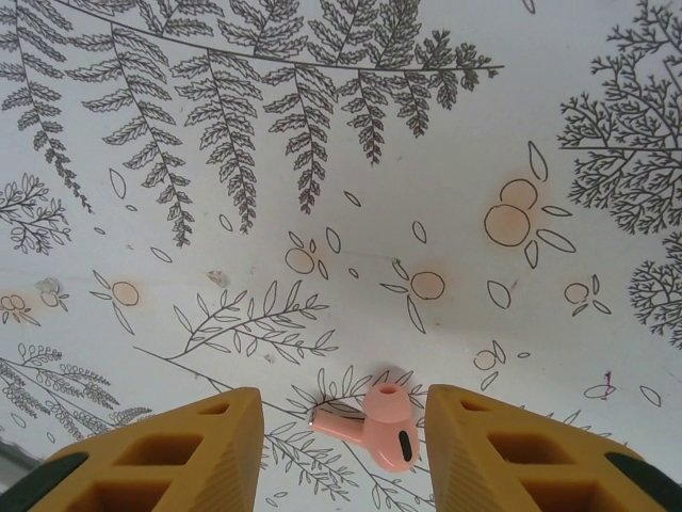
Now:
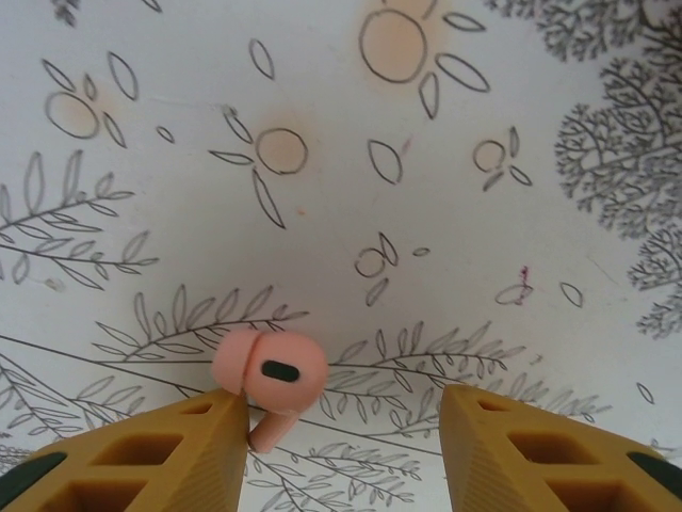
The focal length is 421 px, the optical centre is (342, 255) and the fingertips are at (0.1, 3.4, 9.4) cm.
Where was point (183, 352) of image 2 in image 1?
[345, 410]
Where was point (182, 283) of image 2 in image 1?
[352, 364]
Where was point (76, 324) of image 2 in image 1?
[278, 385]
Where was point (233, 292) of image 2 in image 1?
[385, 373]
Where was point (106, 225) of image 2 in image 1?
[308, 324]
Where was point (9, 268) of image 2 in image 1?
[245, 346]
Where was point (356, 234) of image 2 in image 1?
[475, 340]
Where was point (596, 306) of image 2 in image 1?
[674, 407]
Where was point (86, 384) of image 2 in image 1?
[277, 425]
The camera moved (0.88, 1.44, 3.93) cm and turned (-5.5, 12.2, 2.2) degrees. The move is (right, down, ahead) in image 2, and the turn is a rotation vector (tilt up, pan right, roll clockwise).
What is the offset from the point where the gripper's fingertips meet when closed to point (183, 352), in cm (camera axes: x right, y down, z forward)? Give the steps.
In image 1: (345, 410)
Lens distortion: small
Corrected for the turn = (345, 410) rotated by (5.5, -12.2, -2.2) degrees = (261, 369)
Shift in x = 261 - 183 = 78 px
Pixels from centre = 261 - 342 = -81 px
Depth = (focal length × move right - pixels from centre × move ahead) / shift = (421 × 0.88 - (-81) × 3.93) / 78 = (370.48 - (-318.33)) / 78 = 688.81 / 78 = 8.8 cm
Right of the camera = (x - centre x) × depth / focal length = (183 - 342) × 8.8 / 421 = -3.3 cm
Down from the camera = (y - centre y) × depth / focal length = (352 - 255) × 8.8 / 421 = 2.0 cm
Offset = (right, down, depth) - fingertips = (-3.3, 2.0, 8.8) - (0.1, 3.4, 9.4) = (-3.4, -1.4, -0.6) cm
Would the fingertips close on that exact spot? maybe
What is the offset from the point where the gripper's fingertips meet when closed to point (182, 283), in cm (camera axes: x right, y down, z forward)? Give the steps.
In image 1: (352, 364)
Lens distortion: small
Corrected for the turn = (352, 364) rotated by (5.5, -12.2, -2.2) degrees = (265, 324)
Shift in x = 265 - 182 = 83 px
Pixels from centre = 265 - 342 = -77 px
Depth = (focal length × move right - pixels from centre × move ahead) / shift = (421 × 0.88 - (-77) × 3.93) / 83 = (370.48 - (-302.61)) / 83 = 673.09 / 83 = 8.1 cm
Right of the camera = (x - centre x) × depth / focal length = (182 - 342) × 8.1 / 421 = -3.1 cm
Down from the camera = (y - centre y) × depth / focal length = (283 - 255) × 8.1 / 421 = 0.5 cm
Offset = (right, down, depth) - fingertips = (-3.1, 0.5, 8.1) - (0.1, 3.4, 9.4) = (-3.2, -2.9, -1.3) cm
Would the fingertips close on that exact spot? no
